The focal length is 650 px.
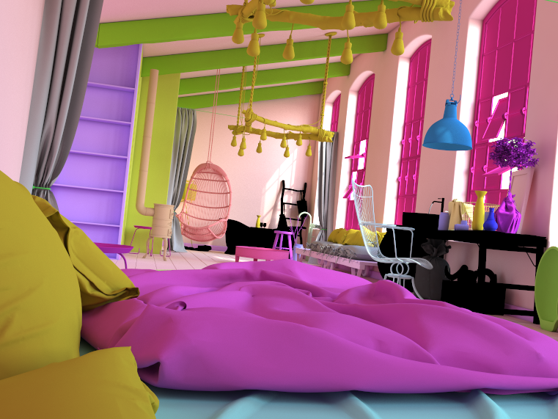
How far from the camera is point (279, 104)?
14940 mm

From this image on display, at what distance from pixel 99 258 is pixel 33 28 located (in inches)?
98.1

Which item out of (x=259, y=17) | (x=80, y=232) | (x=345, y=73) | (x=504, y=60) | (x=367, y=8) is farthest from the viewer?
(x=345, y=73)

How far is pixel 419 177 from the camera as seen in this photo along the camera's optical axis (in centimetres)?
908

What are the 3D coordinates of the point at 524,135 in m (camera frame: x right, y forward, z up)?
(2.67, 6.98, 0.80)

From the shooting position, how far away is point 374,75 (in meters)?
12.1

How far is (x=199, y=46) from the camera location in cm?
1001

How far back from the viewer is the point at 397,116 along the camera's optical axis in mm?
10379

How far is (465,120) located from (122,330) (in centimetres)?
707

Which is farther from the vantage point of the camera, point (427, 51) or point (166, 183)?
point (166, 183)

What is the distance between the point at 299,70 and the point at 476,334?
11.3 meters

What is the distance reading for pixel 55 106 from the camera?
172 inches

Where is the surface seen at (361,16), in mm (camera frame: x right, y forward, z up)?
(659, 5146, 1532)

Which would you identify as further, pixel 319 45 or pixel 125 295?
pixel 319 45

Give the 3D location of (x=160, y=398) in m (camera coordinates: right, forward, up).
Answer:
(-0.28, 1.54, -0.44)

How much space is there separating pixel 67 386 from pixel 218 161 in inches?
535

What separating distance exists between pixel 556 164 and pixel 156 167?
6945 millimetres

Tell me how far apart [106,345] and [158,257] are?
8.68 meters

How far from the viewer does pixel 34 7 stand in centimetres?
408

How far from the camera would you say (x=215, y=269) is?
8.71ft

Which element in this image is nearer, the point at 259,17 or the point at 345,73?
the point at 259,17

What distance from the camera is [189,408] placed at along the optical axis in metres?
1.49

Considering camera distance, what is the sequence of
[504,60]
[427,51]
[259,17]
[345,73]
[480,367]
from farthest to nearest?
[345,73]
[427,51]
[504,60]
[259,17]
[480,367]
